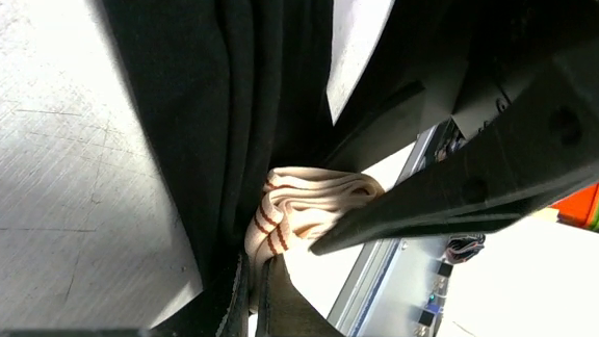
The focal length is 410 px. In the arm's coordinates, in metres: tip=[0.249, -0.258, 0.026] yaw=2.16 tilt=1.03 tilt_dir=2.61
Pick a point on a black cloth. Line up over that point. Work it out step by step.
Black cloth: pixel (223, 35)
Spot straight below the gripper: (224, 241)
Offset right in the image ≈ -0.002 m
Offset up in the image ≈ 0.075 m
Image right, in the arm's axes = (cos(yaw), sin(yaw)) = (cos(2.16), sin(2.16)) = (-0.556, 0.831)
Image up, in the arm's axes = (-sin(yaw), cos(yaw)) = (-0.831, -0.556)
Move = offset right * image right + offset up * image up = -0.002 * (-0.556, 0.831) + 0.075 * (-0.831, -0.556) = (-0.061, -0.043) m
Target = tip + move = (0.249, -0.258) + (-0.061, -0.043) = (0.188, -0.301) m
Distance to move = sqrt((-0.061)^2 + (-0.043)^2) = 0.075 m
Lined up already (within 0.02 m)? 0.075 >= 0.02, so no
